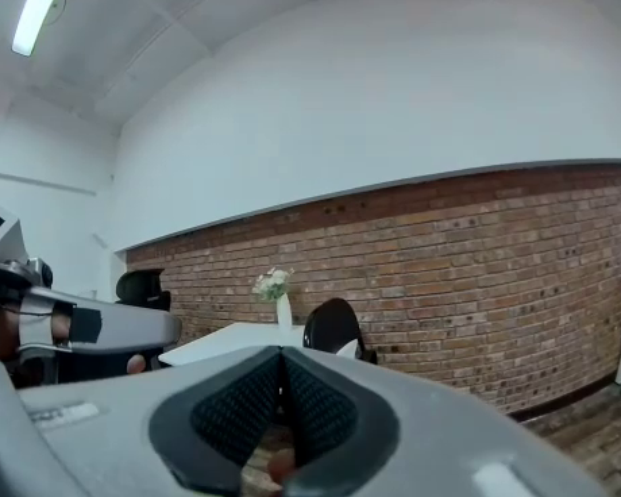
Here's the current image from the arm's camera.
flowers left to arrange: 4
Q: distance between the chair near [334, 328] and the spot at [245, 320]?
78.6 cm
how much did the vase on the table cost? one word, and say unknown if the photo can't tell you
unknown
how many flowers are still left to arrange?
4 flowers
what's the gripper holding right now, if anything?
it doesn't look like it's holding anything.
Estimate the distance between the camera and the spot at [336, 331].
69.2 cm
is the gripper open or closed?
it looks closed, with the fingertips together.
